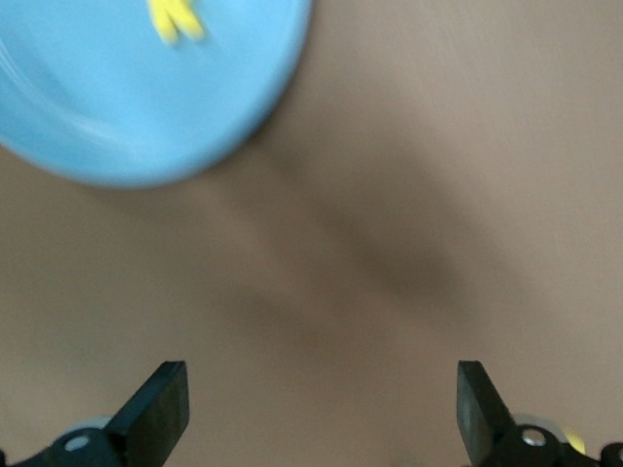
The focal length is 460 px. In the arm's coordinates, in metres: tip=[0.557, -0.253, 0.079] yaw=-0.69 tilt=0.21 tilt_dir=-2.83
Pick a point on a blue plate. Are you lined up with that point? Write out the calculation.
Blue plate: pixel (98, 81)
Where the gripper would land: (350, 271)
Offset right in the image: about -0.124 m
Offset up in the image: about 0.102 m
Image right, in the arm's axes = (cos(yaw), sin(yaw)) = (cos(-0.69), sin(-0.69)) = (0.771, -0.637)
Image up, in the arm's axes = (-sin(yaw), cos(yaw)) = (0.637, 0.771)
Move = offset right * image right + offset up * image up = -0.124 * (0.771, -0.637) + 0.102 * (0.637, 0.771) = (-0.031, 0.158) m
Target = tip + move = (0.557, -0.253) + (-0.031, 0.158) = (0.526, -0.095) m
Length of the move = sqrt((-0.031)^2 + 0.158^2) = 0.161 m
Lined up (within 0.02 m)? 0.161 >= 0.02, so no
